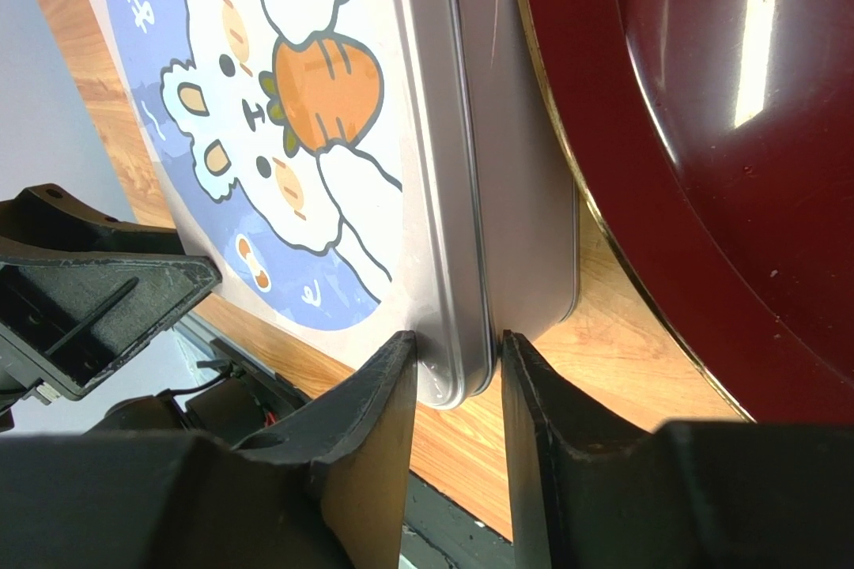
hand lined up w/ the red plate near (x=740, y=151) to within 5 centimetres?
no
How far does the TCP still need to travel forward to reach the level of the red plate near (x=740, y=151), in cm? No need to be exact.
around 2 centimetres
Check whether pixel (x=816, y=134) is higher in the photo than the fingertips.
yes
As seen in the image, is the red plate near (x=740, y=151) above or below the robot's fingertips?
above
